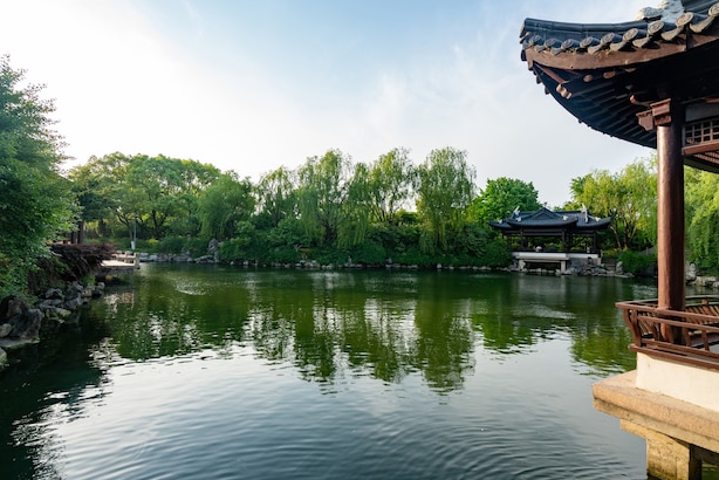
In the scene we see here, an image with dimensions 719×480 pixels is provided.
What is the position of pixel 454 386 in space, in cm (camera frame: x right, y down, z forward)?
(143, 220, 674)

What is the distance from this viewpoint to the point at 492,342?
385 inches

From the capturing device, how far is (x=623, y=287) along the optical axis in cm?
2152

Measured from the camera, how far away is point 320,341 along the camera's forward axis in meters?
9.59

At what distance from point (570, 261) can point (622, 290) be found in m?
11.8

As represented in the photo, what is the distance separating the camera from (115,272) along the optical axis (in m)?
23.0

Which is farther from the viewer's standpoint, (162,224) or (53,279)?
(162,224)

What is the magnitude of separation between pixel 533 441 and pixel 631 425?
4.05 feet

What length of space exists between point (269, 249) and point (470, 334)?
2594 centimetres

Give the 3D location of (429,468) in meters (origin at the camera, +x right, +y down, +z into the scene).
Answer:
(0.67, 2.20, 4.34)

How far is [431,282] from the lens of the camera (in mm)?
23422

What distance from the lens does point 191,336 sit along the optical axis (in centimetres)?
997

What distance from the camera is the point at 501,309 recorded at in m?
14.5

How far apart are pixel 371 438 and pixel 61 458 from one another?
10.3ft

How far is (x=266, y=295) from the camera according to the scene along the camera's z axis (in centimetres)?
1689

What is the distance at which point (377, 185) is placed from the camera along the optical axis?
36.4m

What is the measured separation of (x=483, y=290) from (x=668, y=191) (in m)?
16.6

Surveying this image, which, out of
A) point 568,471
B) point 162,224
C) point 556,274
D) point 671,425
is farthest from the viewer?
point 162,224

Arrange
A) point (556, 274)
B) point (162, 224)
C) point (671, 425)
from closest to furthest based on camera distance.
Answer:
point (671, 425)
point (556, 274)
point (162, 224)

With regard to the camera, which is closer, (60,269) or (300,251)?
(60,269)

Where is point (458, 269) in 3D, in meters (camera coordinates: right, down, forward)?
(7.30, 2.20, 33.27)

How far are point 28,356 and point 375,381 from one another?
6.33 meters

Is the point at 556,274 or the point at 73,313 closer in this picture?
the point at 73,313
